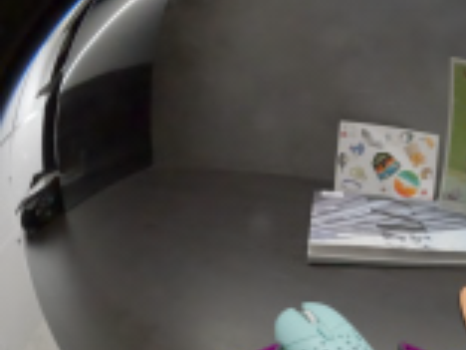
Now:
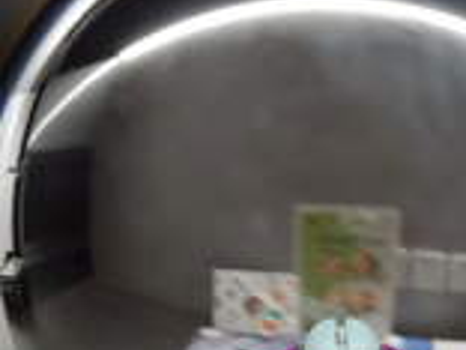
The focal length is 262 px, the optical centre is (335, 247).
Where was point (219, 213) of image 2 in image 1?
[343, 64]
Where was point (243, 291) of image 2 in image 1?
[374, 147]
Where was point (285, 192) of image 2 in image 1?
[426, 49]
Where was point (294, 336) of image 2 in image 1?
[432, 203]
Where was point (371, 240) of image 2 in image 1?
out of view
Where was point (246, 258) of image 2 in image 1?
[376, 113]
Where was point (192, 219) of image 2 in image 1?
[305, 72]
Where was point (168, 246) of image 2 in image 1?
[268, 105]
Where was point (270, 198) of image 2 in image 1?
[408, 52]
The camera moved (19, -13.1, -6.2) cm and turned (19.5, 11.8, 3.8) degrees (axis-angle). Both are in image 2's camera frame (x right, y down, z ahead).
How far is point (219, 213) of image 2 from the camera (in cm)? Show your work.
Same point in image 1: (343, 64)
Lens distortion: too large to triangulate
Depth by eye ≈ 63.3 cm
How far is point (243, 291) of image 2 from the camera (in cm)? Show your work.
Same point in image 1: (374, 147)
Lens distortion: too large to triangulate
Depth by eye ≈ 61.3 cm
